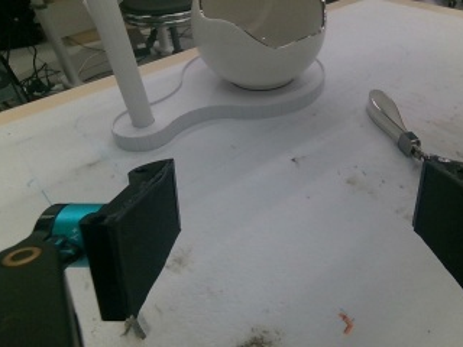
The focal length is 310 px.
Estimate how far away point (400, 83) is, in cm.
37.0
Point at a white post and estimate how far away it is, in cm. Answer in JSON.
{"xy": [132, 77], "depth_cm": 26.1}
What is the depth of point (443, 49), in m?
0.439
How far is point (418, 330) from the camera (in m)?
0.167
